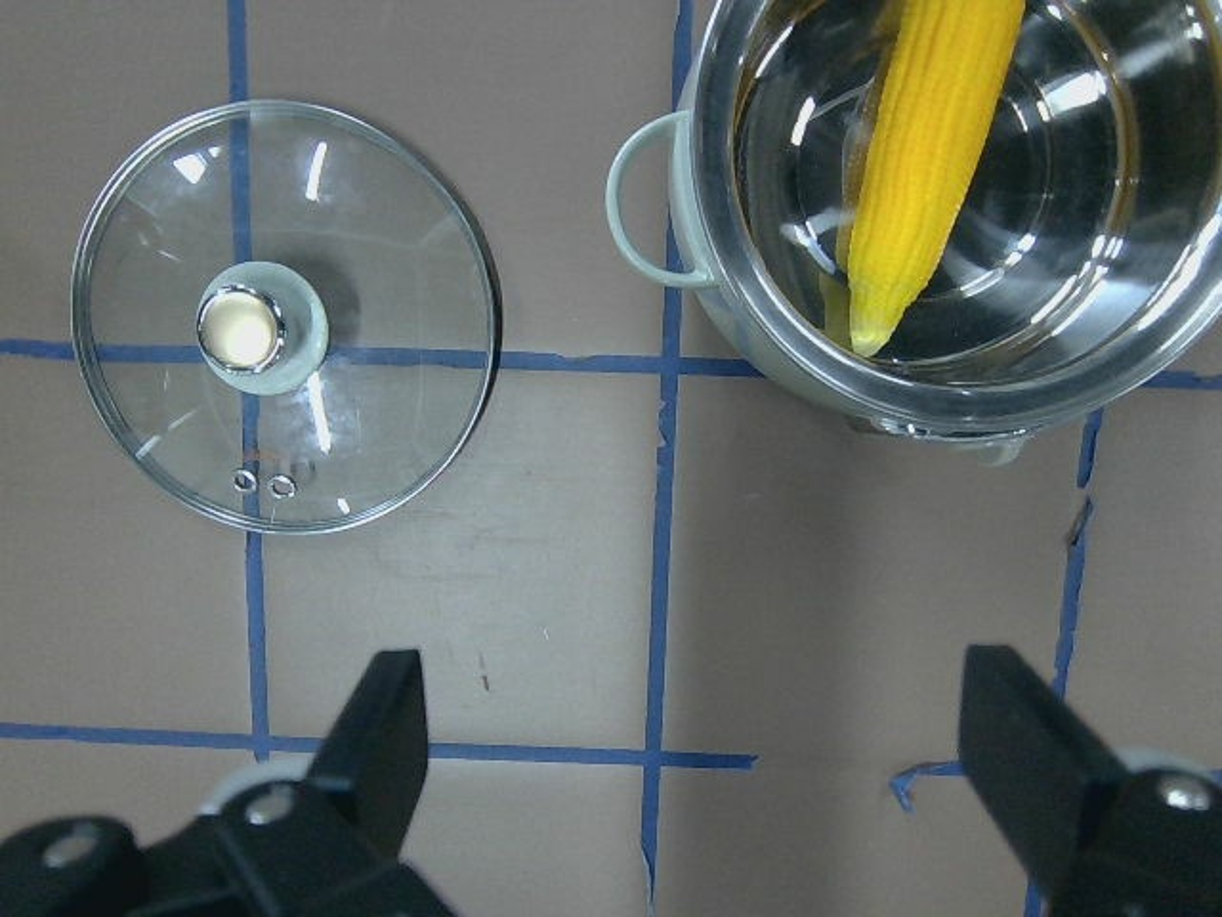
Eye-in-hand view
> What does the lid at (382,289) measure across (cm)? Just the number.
24
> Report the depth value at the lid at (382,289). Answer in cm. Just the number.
50
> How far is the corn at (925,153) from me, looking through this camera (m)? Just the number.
0.40
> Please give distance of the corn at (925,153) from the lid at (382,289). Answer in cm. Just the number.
29
